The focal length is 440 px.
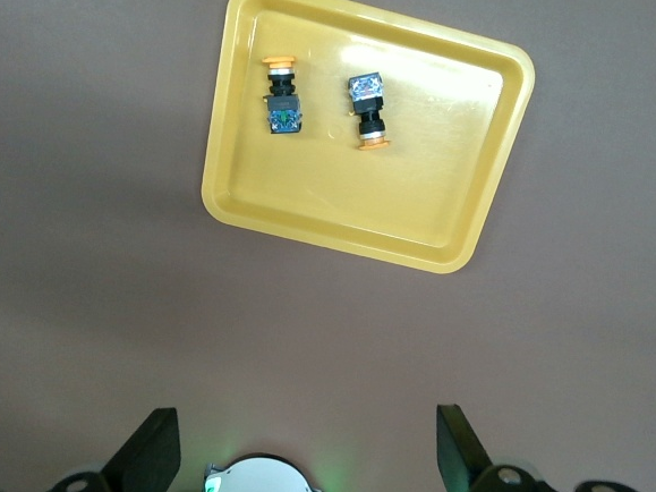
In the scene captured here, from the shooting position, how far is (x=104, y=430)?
26.31 inches

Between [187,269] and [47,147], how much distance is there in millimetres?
221

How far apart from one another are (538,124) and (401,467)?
52.6cm

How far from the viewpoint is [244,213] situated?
0.533m

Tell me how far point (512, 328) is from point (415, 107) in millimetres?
317

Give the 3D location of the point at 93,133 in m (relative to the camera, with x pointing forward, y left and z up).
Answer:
(0.528, 0.280, 0.135)

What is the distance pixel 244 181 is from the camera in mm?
542

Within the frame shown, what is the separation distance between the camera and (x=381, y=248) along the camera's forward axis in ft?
1.751

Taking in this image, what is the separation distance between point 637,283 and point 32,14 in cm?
78.9

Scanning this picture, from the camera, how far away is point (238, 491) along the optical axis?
2.076ft

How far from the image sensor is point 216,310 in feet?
1.947

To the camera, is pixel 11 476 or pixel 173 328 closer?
pixel 173 328

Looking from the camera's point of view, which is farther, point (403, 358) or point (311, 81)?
point (403, 358)

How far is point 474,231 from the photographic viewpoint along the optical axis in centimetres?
51.9

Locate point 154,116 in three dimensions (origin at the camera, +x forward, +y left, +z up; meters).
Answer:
(0.519, 0.203, 0.152)

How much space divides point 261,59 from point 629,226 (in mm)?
485

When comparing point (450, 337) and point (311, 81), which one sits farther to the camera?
point (450, 337)

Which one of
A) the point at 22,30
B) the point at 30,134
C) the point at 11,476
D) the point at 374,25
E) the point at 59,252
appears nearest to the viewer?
the point at 374,25

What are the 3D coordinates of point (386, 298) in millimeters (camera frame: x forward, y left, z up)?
(577, -78, -70)

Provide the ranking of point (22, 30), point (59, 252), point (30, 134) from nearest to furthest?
point (22, 30) → point (30, 134) → point (59, 252)

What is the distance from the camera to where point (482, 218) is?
20.21 inches

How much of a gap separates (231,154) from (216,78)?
0.087 metres

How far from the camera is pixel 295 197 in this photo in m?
0.544
